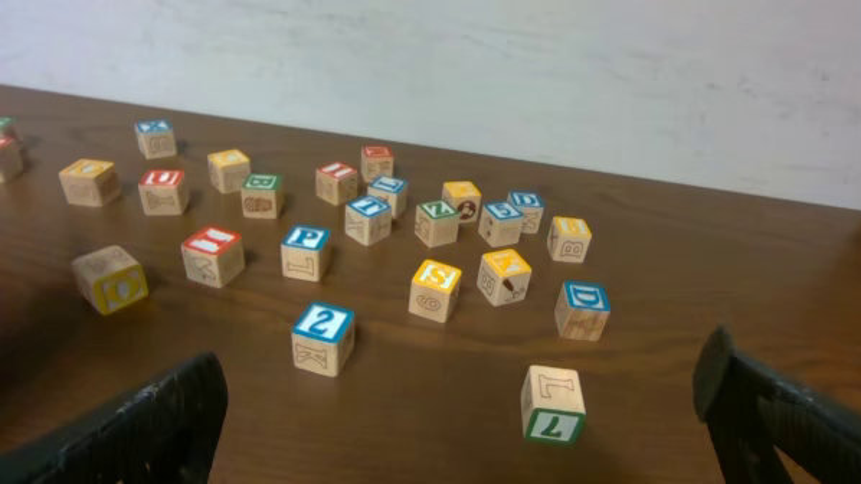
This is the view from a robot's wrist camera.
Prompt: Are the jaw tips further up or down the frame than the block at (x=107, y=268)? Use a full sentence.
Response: The jaw tips are further down in the frame.

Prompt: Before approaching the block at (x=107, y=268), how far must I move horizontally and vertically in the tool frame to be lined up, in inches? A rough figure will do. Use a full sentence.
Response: To line the gripper up with the block at (x=107, y=268) in its own frame, it should move 9 in to the left and 3 in down.

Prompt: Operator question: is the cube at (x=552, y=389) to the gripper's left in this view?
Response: Nope.

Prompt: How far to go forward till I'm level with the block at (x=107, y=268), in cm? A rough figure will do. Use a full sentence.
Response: The axial distance from the jaws to the block at (x=107, y=268) is 19 cm.

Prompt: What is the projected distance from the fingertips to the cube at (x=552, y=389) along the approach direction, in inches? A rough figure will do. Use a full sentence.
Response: The cube at (x=552, y=389) lies ahead of the gripper tips, along the gripper axis, by 5 in.

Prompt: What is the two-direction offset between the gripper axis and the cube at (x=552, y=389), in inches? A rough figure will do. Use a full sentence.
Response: The sideways and vertical offset from the gripper's axis to the cube at (x=552, y=389) is 2 in to the right and 5 in down.

